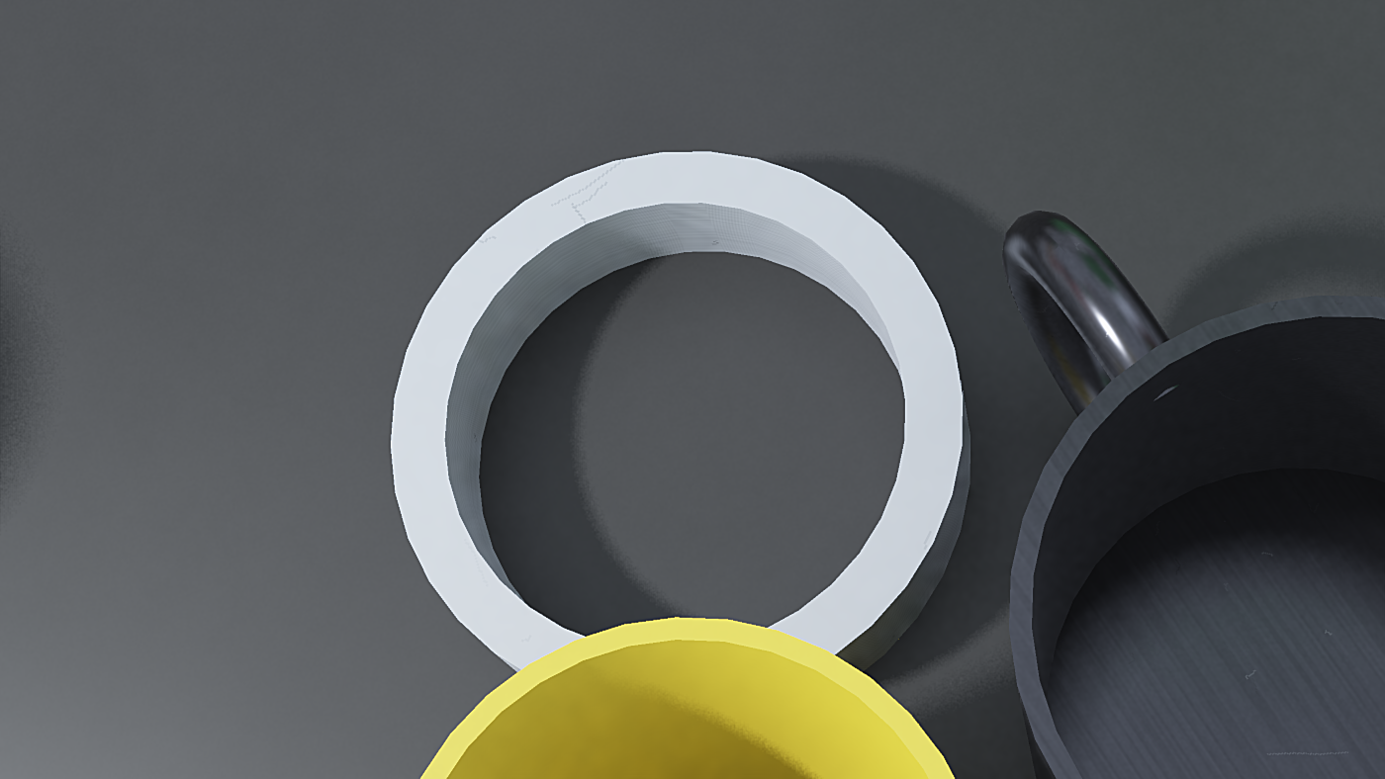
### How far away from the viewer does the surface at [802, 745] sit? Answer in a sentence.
The camera is 376 millimeters from the surface at [802, 745].

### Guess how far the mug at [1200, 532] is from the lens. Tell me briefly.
Roughly 419 millimeters.

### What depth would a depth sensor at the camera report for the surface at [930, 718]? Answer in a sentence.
The depth is 421 millimeters.

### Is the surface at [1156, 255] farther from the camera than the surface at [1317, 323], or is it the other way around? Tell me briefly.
Probably the surface at [1156, 255].

